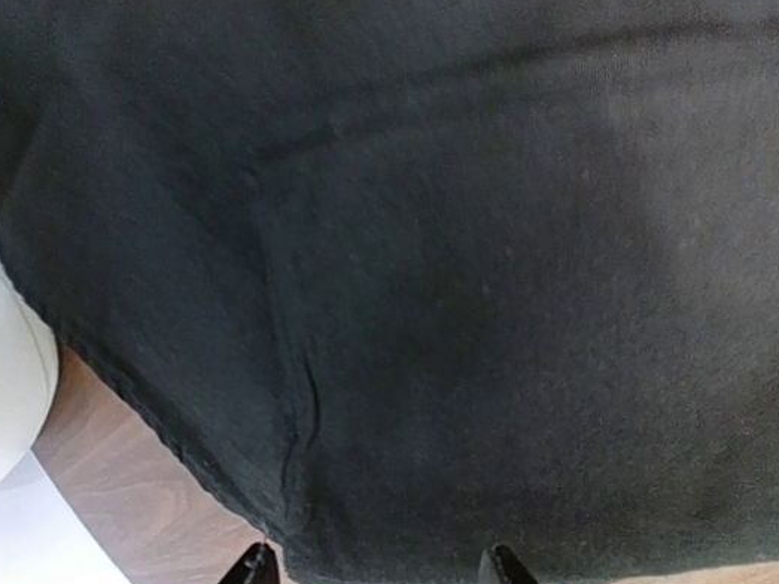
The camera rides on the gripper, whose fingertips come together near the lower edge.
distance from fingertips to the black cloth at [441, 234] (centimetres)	7
